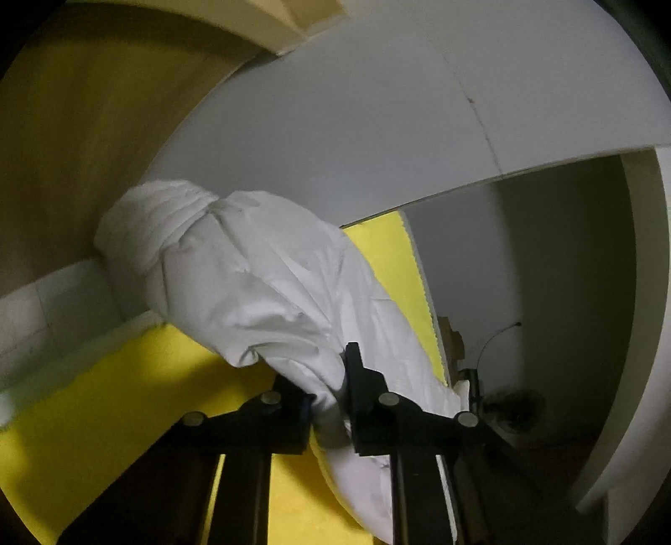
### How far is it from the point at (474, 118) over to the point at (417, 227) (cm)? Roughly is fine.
173 centimeters or so.

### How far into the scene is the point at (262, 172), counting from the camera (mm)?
Looks like 236 millimeters.

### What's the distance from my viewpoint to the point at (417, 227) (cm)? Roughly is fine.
Looks like 177 centimeters.

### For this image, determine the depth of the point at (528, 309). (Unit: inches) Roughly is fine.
That's 61 inches.

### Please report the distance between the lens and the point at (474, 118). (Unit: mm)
About 145 millimeters.

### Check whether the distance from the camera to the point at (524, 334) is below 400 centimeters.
Yes

